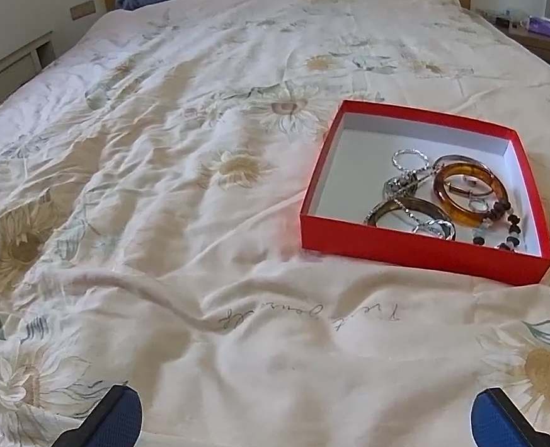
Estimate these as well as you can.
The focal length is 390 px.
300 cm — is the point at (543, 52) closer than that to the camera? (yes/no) Yes.
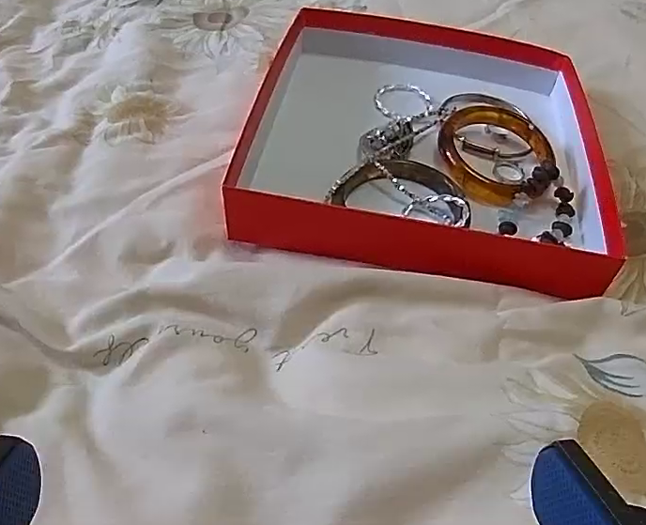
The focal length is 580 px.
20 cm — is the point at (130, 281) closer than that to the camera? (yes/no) No.
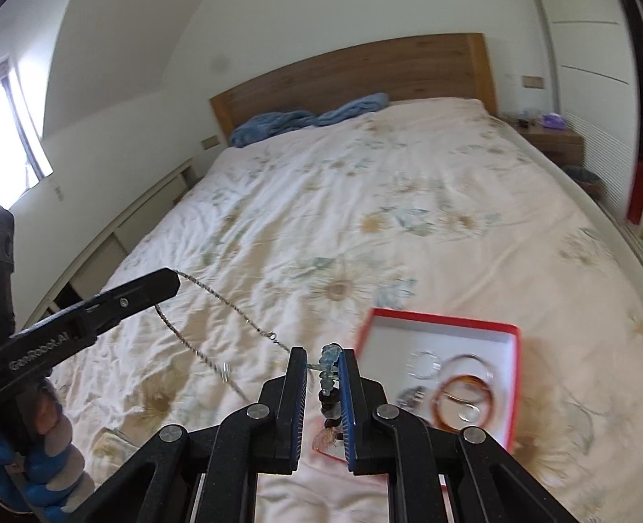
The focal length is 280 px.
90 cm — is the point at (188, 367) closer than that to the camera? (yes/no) Yes.
